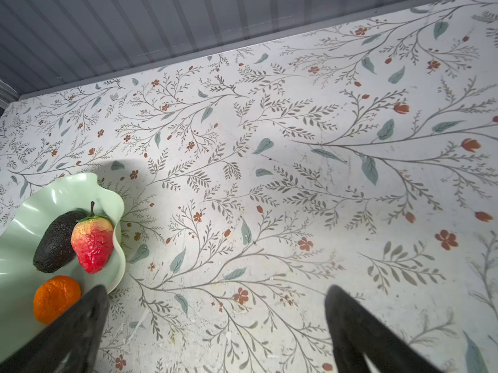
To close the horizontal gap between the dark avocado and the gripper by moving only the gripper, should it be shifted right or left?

left

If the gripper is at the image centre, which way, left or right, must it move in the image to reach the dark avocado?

left

